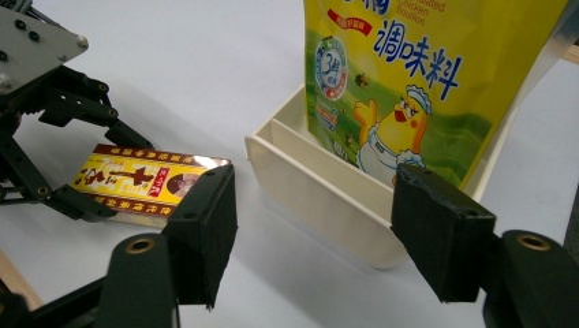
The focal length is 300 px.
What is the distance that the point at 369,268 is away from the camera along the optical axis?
0.22 m

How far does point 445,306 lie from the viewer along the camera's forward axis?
0.672 feet

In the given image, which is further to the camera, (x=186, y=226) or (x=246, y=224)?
(x=246, y=224)

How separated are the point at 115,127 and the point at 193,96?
0.10 m

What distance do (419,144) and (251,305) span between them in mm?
153

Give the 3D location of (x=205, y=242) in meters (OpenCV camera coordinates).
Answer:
(-0.020, 0.019, 0.070)

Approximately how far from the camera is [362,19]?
0.17 m

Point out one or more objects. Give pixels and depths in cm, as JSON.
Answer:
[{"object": "seasoning box", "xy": [146, 179], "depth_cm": 23.5}, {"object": "cream tray", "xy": [321, 205], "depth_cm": 17.9}, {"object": "yellow pouch", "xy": [410, 75], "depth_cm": 14.8}]

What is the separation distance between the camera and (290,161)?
162 mm

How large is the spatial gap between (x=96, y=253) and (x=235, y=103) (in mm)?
183

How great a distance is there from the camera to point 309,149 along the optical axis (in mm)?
211

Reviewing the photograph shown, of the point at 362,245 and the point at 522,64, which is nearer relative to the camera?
the point at 522,64

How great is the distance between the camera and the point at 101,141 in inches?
11.23

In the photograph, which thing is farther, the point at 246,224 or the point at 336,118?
the point at 246,224

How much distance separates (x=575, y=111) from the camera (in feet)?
1.00

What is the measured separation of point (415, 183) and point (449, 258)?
0.02 meters

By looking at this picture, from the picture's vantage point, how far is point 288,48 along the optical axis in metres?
0.36

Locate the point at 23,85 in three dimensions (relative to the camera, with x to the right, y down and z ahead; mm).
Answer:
(-160, -47, 178)
